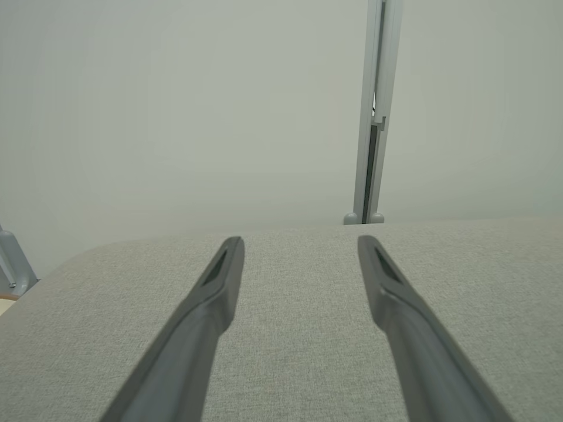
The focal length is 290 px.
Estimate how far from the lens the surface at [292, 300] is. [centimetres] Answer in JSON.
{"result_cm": 31.2}
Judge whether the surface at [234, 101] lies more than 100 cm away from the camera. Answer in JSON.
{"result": false}
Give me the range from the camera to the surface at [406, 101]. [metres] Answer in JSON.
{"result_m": 0.694}
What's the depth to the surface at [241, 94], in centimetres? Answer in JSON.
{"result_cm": 70.2}
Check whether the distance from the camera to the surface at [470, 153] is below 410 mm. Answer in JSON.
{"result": false}
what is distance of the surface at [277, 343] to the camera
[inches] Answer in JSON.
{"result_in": 10.3}
